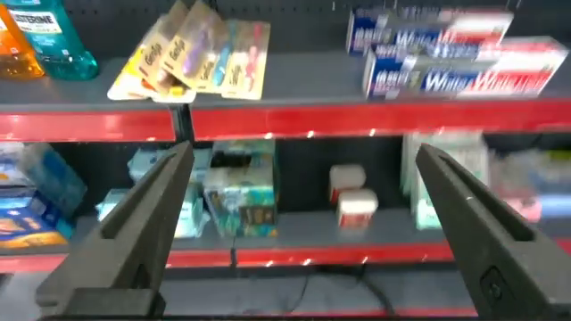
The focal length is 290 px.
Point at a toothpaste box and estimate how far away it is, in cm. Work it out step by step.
Pixel: (508, 68)
Opposite edges: (465, 44), (466, 96)
Span in pixels = sqrt((466 - 465)^2 + (96 - 44)^2) = 52 px
True span: about 6.5 cm
Distance = focal length * true span / span in pixels = 290 * 6.5 / 52 = 36.2 cm
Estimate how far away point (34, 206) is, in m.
0.576
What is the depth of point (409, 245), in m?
0.668
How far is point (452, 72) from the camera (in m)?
0.360
